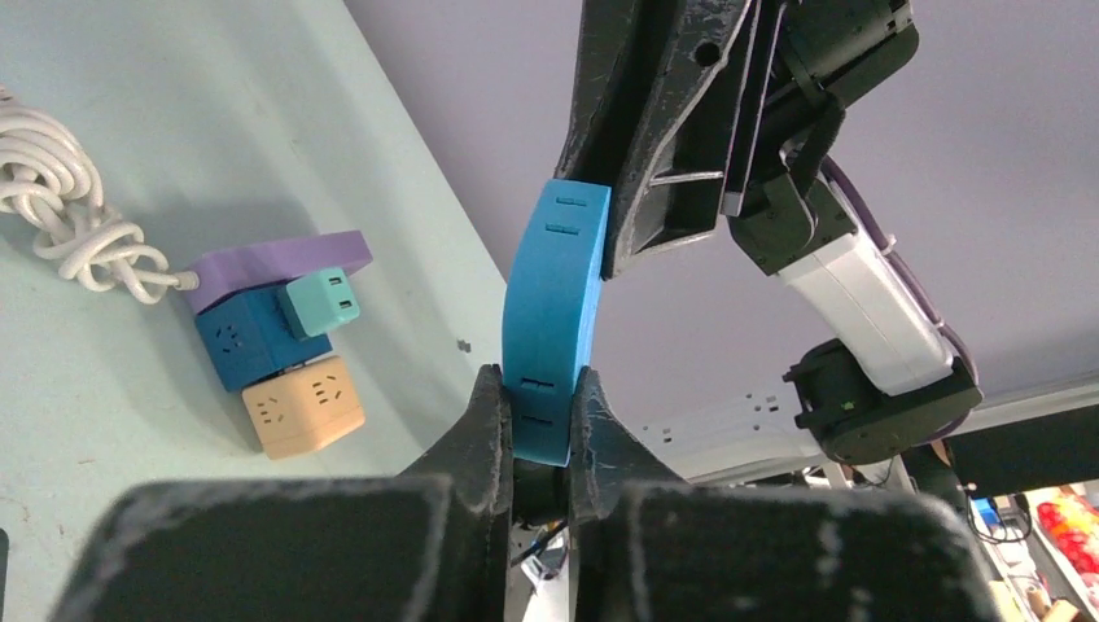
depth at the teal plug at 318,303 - 38.5 centimetres.
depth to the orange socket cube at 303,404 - 38.4 centimetres.
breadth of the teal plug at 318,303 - 5.0 centimetres.
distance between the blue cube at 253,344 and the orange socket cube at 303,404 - 5.4 centimetres.
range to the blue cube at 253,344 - 38.2 centimetres.
